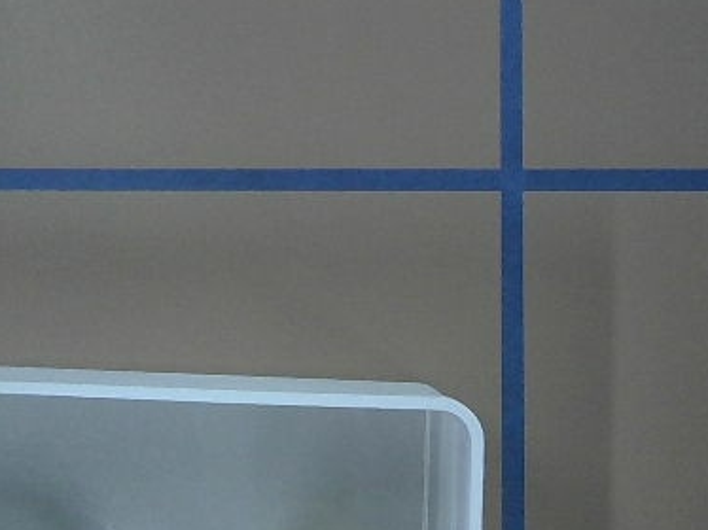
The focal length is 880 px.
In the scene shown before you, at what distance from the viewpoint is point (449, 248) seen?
399mm

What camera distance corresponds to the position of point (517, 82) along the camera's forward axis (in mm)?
397

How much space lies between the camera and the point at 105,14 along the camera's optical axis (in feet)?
1.345

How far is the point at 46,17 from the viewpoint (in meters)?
0.412

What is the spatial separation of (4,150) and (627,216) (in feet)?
0.949

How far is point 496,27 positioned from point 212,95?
13.5 cm

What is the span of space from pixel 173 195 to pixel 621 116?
20.8 centimetres

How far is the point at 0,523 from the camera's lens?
0.412 metres

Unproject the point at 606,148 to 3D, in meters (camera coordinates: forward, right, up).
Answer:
(0.394, 0.114, 0.053)

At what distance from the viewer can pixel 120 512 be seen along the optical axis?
40.8cm

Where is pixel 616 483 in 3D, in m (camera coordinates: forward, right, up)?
(0.394, 0.115, -0.096)

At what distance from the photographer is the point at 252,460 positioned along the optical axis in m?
0.404

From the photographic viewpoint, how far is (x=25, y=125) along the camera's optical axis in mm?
412

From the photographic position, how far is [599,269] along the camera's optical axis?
15.53 inches

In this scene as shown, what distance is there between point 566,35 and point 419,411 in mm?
183

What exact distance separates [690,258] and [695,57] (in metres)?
0.091

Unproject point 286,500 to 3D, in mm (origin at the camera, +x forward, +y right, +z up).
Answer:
(403, -30, -105)

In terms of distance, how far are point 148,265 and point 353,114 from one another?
11.8cm
